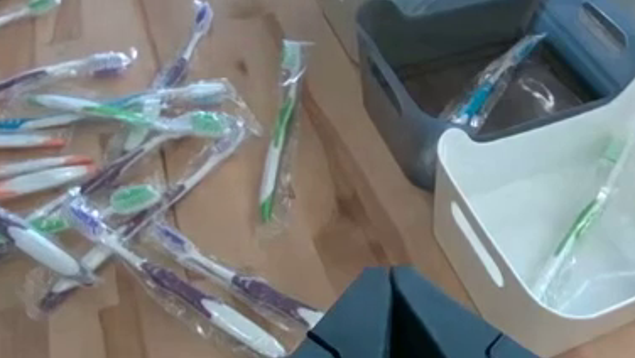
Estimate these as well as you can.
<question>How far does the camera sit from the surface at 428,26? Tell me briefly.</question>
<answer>Maybe 45.1 centimetres.</answer>
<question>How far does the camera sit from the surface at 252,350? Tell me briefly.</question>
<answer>Maybe 32.4 centimetres.</answer>
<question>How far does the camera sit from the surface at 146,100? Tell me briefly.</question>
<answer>Maybe 45.2 centimetres.</answer>
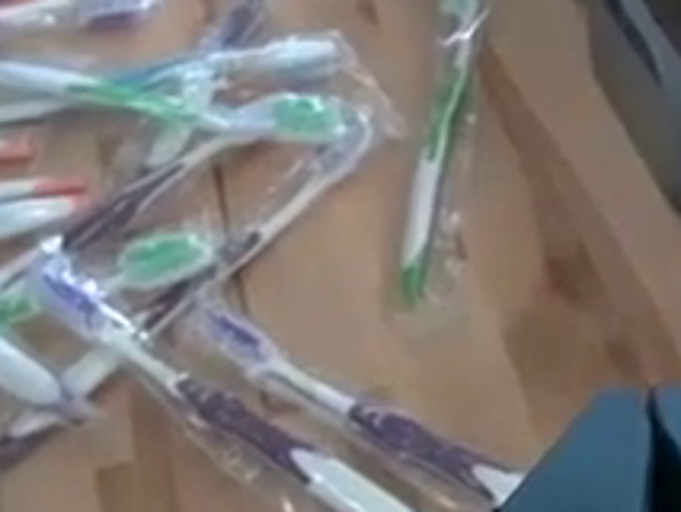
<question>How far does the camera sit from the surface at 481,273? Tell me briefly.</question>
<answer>Maybe 39.6 centimetres.</answer>
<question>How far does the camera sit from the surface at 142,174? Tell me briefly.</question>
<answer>Maybe 44.5 centimetres.</answer>
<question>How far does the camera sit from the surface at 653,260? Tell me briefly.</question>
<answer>Maybe 38.8 centimetres.</answer>
